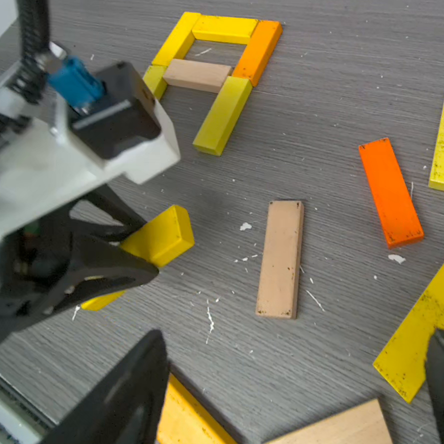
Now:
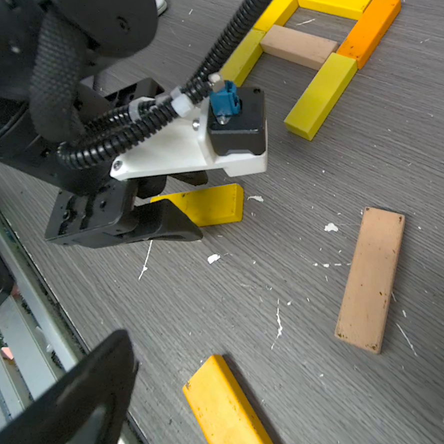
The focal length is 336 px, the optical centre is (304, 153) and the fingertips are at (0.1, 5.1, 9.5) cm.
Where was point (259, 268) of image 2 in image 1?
[187, 278]
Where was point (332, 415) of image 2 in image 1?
[263, 380]
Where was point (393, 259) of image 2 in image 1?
[296, 238]
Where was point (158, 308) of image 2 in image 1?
[96, 340]
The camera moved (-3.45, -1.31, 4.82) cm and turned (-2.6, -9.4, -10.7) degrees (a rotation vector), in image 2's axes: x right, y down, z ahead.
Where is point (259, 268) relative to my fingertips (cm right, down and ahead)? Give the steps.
In image 1: (187, 278)
Lens distortion: small
Without the rotation = (187, 278) rotated by (2.6, 9.4, 10.7) degrees = (229, 238)
Disparity in x = 229 - 259 = -30 px
Pixels from centre = 229 - 304 = -75 px
Depth = (focal length × move right - pixels from centre × move ahead) / disparity = (336 × (-3.45) - (-75) × 4.82) / (-30) = (-1159.2 - (-361.5)) / (-30) = -797.7 / (-30) = 26.6 cm
Right of the camera ≈ -3.6 cm
Down from the camera ≈ 8.5 cm
Offset = (right, down, depth) - fingertips = (-3.6, 8.5, 26.6) - (0.1, 5.1, 9.5) = (-3.7, 3.4, 17.1) cm
Would closing now pinch that exact spot? no
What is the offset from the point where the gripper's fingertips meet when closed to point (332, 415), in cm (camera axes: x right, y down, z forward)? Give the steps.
In image 1: (263, 380)
Lens distortion: small
Without the rotation = (263, 380) rotated by (2.6, 9.4, 10.7) degrees = (280, 349)
Disparity in y = 349 - 415 = -66 px
Pixels from centre = 349 - 153 = 196 px
Depth = (focal length × move down - pixels from centre × move ahead) / disparity = (336 × (-1.31) - 196 × 4.82) / (-66) = (-440.16 - 944.72) / (-66) = -1384.88 / (-66) = 21.0 cm
Right of the camera ≈ 1.8 cm
Down from the camera ≈ 15.3 cm
Offset = (right, down, depth) - fingertips = (1.8, 15.3, 21.0) - (0.1, 5.1, 9.5) = (1.7, 10.2, 11.5) cm
Would closing now pinch that exact spot? no
